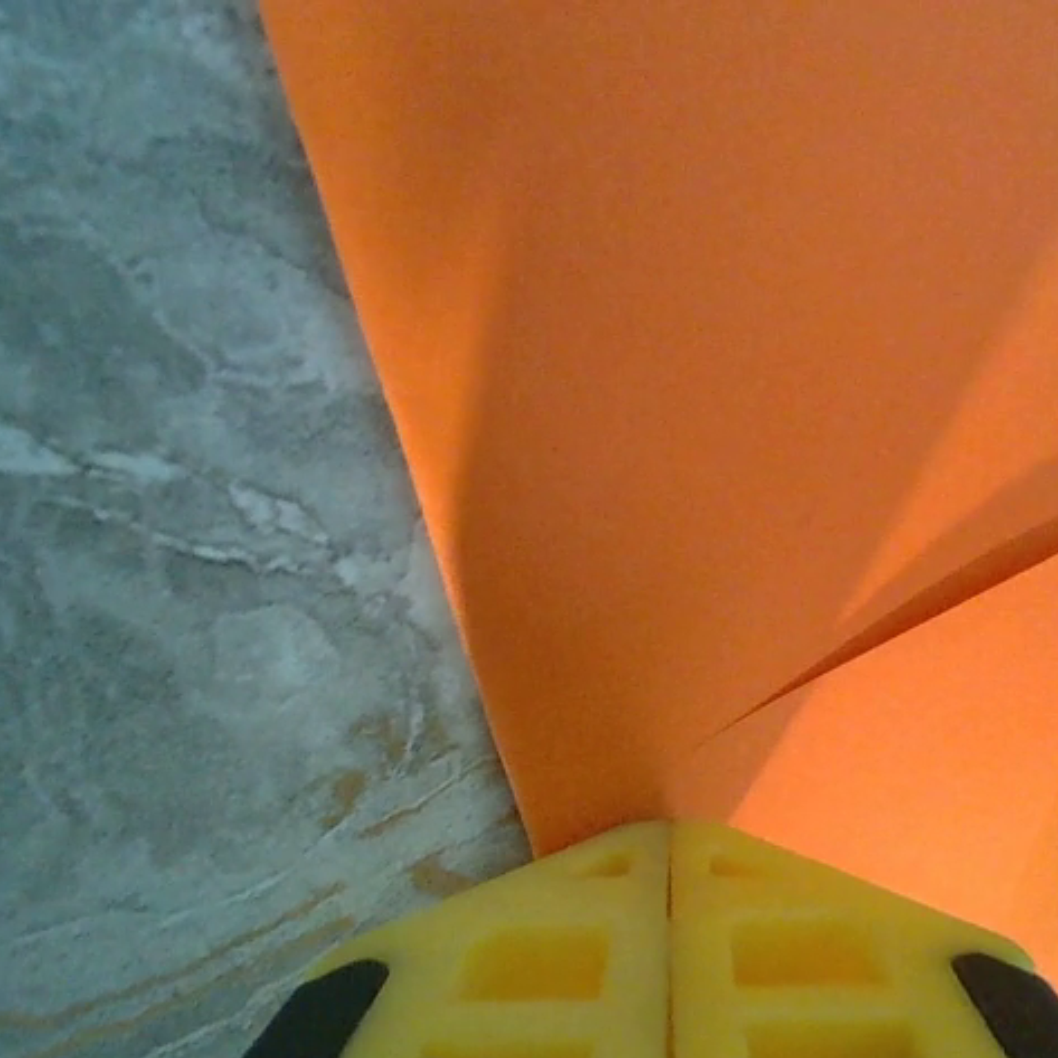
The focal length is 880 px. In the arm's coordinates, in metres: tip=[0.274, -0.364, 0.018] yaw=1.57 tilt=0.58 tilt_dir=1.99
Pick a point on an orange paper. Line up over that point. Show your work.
Orange paper: pixel (757, 303)
Going straight down, the gripper lands at: (658, 863)
Gap right in the picture ≈ 0.009 m
Gap up in the picture ≈ 0.058 m
Picture right, in the arm's axes = (cos(yaw), sin(yaw)) = (cos(1.57), sin(1.57)) = (0.001, 1.000)
Picture up, in the arm's axes = (-sin(yaw), cos(yaw)) = (-1.000, 0.001)
Move = gap right × picture right + gap up × picture up = 0.009 × (0.001, 1.000) + 0.058 × (-1.000, 0.001) = (-0.058, 0.009) m
Target = tip + move = (0.274, -0.364) + (-0.058, 0.009) = (0.216, -0.355) m
Length of the move = √((-0.058)² + 0.009²) = 0.059 m
Lined up to begin with (within 0.02 m)? 0.059 ≥ 0.02, so no
